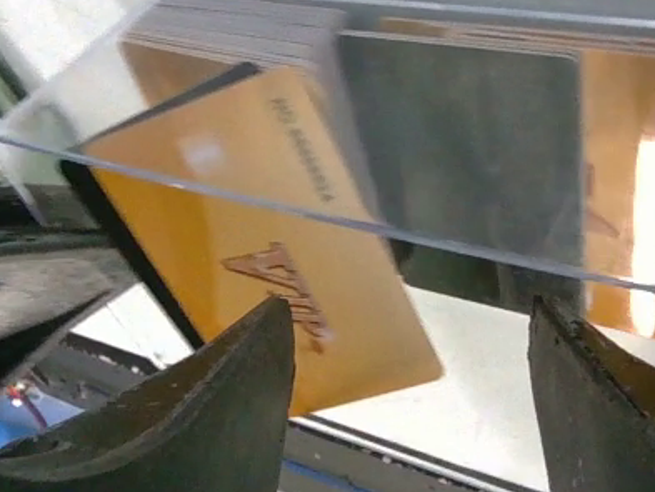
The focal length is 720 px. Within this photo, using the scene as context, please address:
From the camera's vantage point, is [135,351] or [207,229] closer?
[207,229]

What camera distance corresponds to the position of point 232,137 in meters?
0.156

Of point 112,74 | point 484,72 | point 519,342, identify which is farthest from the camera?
point 519,342

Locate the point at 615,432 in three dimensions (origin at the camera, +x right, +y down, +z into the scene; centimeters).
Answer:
(3.4, 2.2, 8.1)

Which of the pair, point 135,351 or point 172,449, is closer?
point 172,449

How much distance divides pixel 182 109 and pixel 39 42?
0.109 m

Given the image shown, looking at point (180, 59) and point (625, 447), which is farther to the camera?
point (180, 59)

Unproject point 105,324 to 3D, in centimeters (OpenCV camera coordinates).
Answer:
(-12.6, 4.5, 43.1)

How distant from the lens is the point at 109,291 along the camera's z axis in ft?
0.621

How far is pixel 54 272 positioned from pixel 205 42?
0.065 meters

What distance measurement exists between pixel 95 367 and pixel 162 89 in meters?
0.384

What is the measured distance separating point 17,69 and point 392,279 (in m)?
0.167

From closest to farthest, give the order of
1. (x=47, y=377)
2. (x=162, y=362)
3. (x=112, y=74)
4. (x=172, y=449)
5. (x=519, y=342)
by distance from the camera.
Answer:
(x=172, y=449), (x=112, y=74), (x=519, y=342), (x=162, y=362), (x=47, y=377)

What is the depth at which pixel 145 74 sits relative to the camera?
0.537 feet

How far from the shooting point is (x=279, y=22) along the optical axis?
162 millimetres

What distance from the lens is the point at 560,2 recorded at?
13.5 cm

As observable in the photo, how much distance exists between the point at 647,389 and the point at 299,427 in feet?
1.086

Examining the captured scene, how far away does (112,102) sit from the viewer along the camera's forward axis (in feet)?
0.533

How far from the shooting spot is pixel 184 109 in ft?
0.513

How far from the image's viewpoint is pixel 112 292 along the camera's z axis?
19.0 cm

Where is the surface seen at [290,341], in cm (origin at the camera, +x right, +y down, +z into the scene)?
(-0.7, 1.8, 14.1)

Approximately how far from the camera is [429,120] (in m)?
0.149
